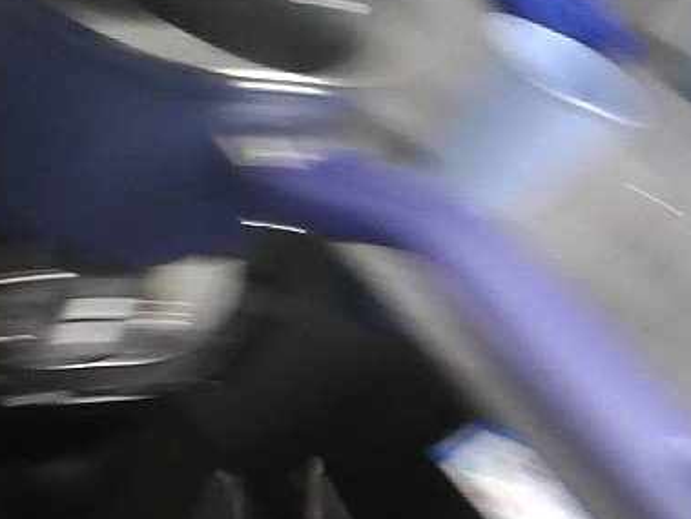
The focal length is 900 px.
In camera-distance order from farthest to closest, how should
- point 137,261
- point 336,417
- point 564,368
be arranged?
point 336,417 > point 137,261 > point 564,368

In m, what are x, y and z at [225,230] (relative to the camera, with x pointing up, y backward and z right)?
(0.009, -0.282, -0.038)

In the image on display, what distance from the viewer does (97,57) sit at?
22.7cm

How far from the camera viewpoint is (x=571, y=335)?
0.234m

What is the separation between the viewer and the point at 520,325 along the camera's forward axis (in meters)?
0.228

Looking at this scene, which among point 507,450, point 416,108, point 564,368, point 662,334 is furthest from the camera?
point 416,108

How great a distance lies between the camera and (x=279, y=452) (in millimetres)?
356

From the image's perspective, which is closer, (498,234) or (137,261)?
(498,234)

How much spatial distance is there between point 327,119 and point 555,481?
249 mm

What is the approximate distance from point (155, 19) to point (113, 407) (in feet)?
0.510

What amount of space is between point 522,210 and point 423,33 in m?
0.210

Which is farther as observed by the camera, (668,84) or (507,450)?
(668,84)

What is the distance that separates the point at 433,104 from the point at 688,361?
0.245 meters

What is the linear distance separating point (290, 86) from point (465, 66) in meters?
0.521

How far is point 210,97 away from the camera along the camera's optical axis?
23.8 centimetres

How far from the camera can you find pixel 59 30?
0.225 meters

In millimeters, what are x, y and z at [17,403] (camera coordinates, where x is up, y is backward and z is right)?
(-50, -305, -114)

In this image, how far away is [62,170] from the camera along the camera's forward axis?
250 mm

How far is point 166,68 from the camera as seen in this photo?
0.230 metres

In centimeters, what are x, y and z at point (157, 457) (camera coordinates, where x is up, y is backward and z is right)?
(-7.3, -32.6, -6.9)

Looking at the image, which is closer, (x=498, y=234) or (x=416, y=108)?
(x=498, y=234)

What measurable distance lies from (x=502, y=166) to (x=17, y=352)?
0.297 metres

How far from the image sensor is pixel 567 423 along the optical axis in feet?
0.761
